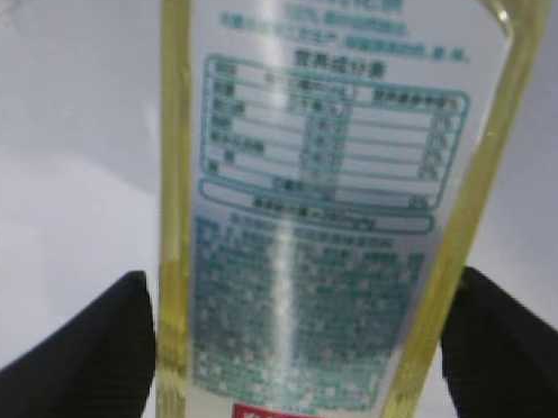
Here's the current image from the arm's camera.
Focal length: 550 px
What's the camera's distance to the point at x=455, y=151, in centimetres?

8.0

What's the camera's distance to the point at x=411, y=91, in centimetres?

7.3

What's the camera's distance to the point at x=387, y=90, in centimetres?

7.3

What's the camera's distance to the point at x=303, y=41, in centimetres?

6.9

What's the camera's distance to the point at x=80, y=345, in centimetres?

8.8

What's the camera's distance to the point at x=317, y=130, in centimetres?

7.6

